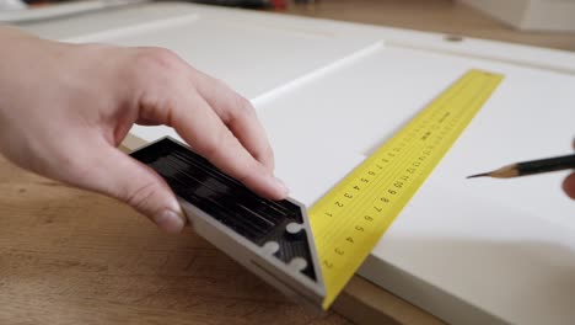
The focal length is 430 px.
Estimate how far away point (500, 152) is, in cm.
32.3
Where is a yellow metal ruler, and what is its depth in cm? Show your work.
Location: (390, 181)
Edge pixels: (323, 307), (483, 73)
Apparent size = √((483 - 323)² + (307 - 73)²) = 283 px
True size ≈ 18.0 cm
Depth = focal length · true size / apparent size = 430 · 18.0 / 283 = 27.3 cm
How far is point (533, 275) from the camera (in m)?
0.216
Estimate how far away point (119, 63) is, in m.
0.231
